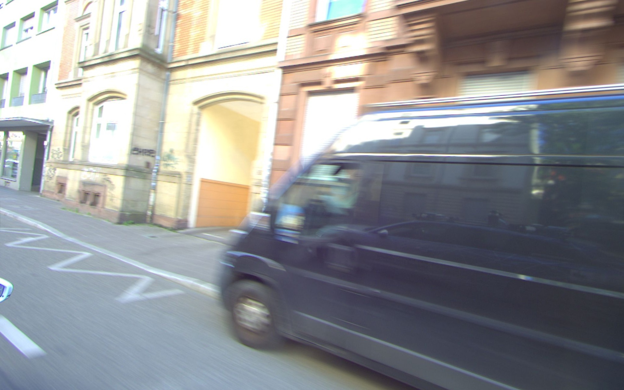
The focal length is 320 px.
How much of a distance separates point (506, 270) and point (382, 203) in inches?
37.0

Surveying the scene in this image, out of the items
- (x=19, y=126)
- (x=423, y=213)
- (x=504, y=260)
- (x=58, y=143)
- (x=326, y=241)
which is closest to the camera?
(x=504, y=260)

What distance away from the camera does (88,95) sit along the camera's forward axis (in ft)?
37.5

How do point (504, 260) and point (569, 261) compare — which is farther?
point (504, 260)

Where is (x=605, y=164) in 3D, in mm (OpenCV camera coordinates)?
(1648, -212, 1807)

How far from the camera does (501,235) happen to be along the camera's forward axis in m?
2.07

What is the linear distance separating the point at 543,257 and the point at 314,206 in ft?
6.24

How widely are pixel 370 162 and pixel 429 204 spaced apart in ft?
1.85

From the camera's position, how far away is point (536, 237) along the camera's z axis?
1.98m

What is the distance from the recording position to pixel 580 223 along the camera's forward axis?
1.86 m

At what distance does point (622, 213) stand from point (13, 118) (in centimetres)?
2461

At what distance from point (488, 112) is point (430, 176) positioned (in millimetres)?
558

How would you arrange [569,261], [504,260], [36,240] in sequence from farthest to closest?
[36,240], [504,260], [569,261]

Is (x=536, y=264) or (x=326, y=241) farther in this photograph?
(x=326, y=241)

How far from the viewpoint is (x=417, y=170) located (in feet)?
7.85

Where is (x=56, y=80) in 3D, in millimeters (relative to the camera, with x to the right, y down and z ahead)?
(-12187, -5644, 15233)

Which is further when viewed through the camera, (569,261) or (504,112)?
(504,112)

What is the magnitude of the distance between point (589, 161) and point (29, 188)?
2267cm

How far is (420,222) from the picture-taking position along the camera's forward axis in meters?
2.36

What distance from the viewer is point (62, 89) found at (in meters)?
14.8

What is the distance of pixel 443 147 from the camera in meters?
2.28

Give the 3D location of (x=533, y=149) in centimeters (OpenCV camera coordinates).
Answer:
(138, -32, 202)

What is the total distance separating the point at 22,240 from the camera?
22.1ft
